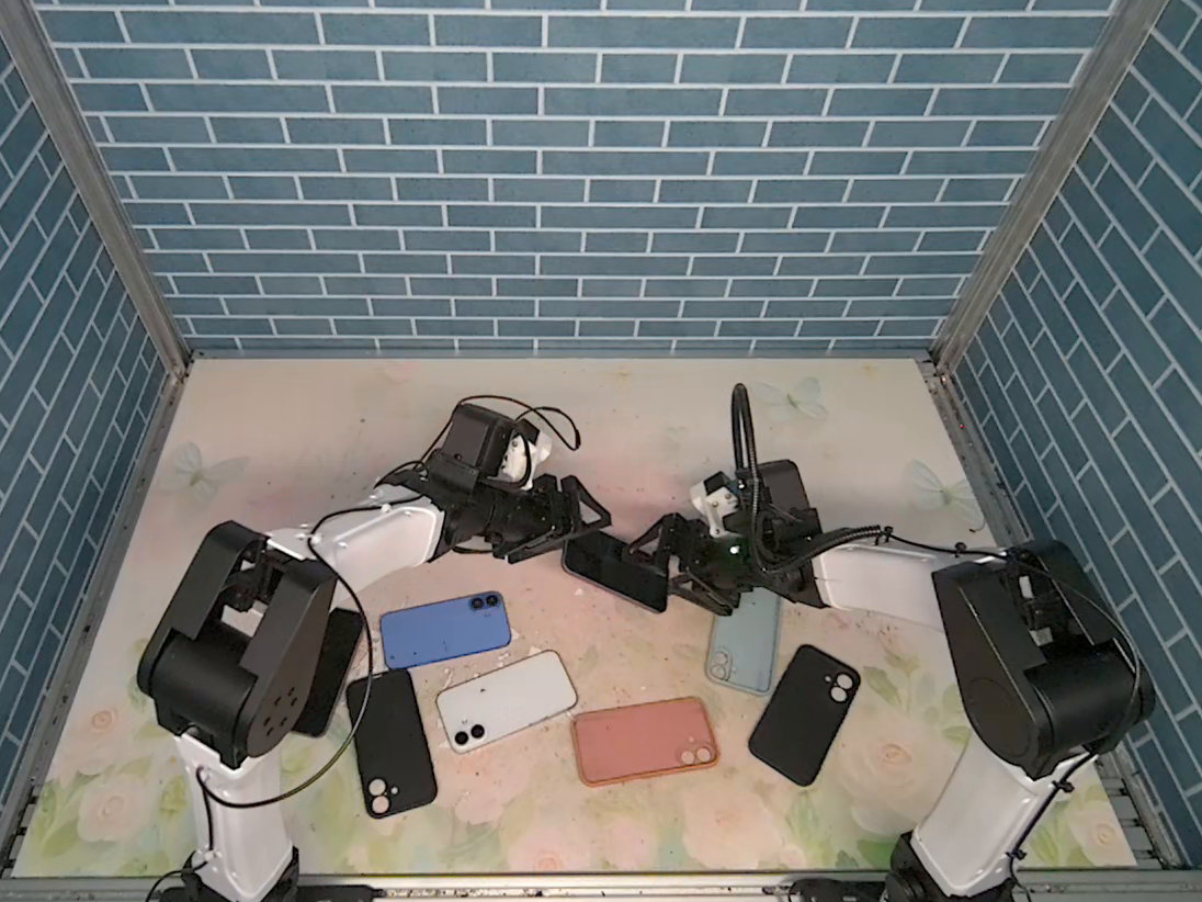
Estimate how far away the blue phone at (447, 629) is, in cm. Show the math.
Actual size ≈ 15.4 cm
Endpoints: (382, 642), (512, 616)
Size in pixels = sqrt((512 - 382)^2 + (642 - 616)^2) = 133 px
Focal length ≈ 810 px
Depth = focal length * actual size / size in pixels = 810 * 15.4 / 133 = 93.8 cm
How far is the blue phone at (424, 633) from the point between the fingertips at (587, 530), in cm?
23.0
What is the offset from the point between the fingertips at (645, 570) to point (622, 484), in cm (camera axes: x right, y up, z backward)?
-1.3, 9.3, -12.7
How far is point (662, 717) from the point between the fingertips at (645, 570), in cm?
16.6
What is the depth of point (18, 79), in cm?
89.7
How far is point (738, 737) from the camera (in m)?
0.874
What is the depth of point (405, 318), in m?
1.221
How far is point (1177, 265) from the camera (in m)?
0.826
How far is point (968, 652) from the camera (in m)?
0.521
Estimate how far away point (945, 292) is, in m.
1.193
